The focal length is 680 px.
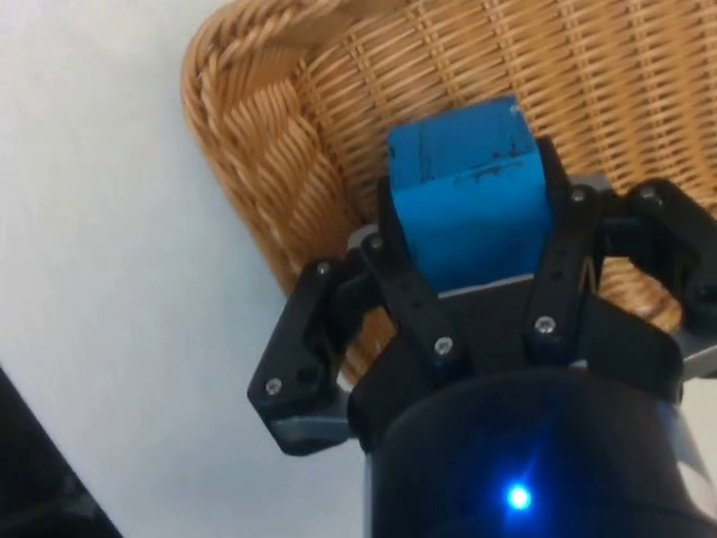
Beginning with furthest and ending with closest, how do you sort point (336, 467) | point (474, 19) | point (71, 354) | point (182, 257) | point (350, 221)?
point (336, 467) → point (71, 354) → point (182, 257) → point (350, 221) → point (474, 19)

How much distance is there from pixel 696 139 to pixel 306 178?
6.63 inches

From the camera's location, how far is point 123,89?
0.997 ft

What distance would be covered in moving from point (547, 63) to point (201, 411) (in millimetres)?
264

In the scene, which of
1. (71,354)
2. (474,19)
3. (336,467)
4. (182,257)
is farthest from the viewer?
(336,467)

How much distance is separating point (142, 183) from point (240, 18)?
0.13 metres

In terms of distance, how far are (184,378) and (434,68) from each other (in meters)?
0.22

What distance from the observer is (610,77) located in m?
0.28

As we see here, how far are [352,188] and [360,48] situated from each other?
6.1 centimetres

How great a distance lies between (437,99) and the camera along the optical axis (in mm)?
287

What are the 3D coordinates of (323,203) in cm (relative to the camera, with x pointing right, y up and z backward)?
(-1.6, 3.4, -29.6)

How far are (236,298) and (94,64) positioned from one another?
0.13 metres

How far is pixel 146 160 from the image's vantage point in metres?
0.32

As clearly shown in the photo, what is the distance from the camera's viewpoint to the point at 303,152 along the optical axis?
29.0 centimetres

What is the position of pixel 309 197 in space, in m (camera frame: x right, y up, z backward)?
(-0.022, 0.036, -0.291)

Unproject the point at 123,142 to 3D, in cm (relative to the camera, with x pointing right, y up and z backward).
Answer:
(-10.9, 6.4, -31.7)

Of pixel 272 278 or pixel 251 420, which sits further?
pixel 251 420

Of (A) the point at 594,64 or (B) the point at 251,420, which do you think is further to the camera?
(B) the point at 251,420

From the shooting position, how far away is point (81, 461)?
0.42m

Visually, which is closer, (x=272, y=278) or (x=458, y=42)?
(x=458, y=42)

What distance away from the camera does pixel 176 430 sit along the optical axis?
406 mm

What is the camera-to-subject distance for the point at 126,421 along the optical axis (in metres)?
0.40

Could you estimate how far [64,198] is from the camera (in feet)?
1.09
